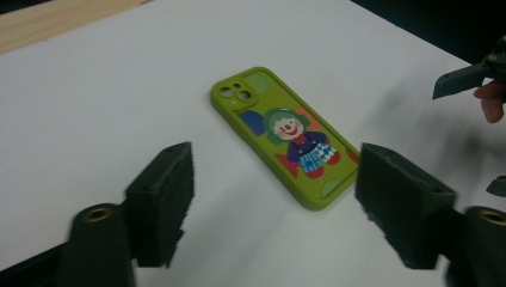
End to end, the green case spans about 14.6 cm.
